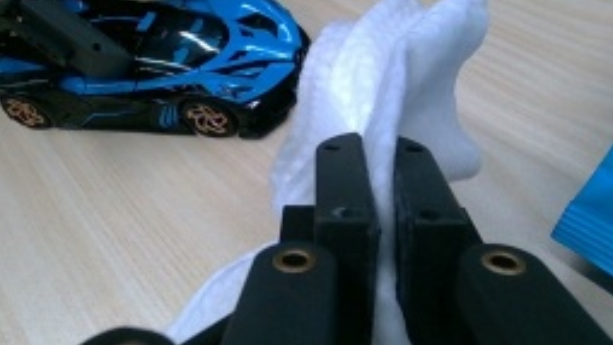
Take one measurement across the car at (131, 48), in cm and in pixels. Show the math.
True size ≈ 5.5 cm
Edges: (129, 128), (133, 1)
Apparent size = √((133 - 129)² + (128 - 1)²) = 127 px
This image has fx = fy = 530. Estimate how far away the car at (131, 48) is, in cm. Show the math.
Distance from the camera = focal length · true size / apparent size = 530 · 5.5 / 127 = 23.0 cm
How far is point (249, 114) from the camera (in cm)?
19.9
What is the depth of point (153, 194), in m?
0.199
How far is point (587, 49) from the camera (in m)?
0.205
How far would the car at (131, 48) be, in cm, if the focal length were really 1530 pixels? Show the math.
Distance from the camera = focal length · true size / apparent size = 1530 · 5.5 / 127 = 66.3 cm
